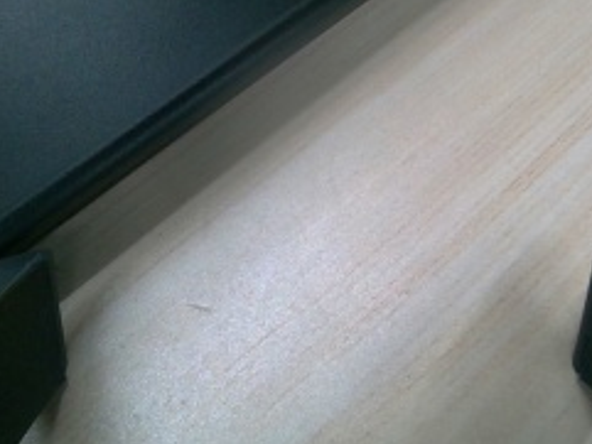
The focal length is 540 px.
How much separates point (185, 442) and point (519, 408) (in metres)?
0.072

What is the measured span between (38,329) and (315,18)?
89mm

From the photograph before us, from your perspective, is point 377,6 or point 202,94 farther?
point 377,6

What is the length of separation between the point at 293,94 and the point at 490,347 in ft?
0.253

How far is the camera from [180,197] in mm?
126

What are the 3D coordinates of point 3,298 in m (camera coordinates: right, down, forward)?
(-0.040, 0.010, 0.071)

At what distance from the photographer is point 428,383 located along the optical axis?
0.117m

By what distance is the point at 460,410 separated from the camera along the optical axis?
0.380ft

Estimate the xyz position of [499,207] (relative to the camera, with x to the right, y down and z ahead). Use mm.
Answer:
(49, -4, 133)

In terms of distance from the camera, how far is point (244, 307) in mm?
119

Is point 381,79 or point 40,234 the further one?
point 381,79

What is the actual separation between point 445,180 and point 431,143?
0.034 feet

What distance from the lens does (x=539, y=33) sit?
0.498 feet

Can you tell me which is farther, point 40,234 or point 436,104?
point 436,104

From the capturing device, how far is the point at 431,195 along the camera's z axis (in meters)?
0.132

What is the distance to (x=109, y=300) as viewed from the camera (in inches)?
4.58

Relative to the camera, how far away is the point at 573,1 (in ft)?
0.515

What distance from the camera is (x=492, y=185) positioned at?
0.134 metres

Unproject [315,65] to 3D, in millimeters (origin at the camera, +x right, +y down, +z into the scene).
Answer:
(5, -41, 142)

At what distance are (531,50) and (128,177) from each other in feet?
0.369

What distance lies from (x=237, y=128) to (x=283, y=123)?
0.012m
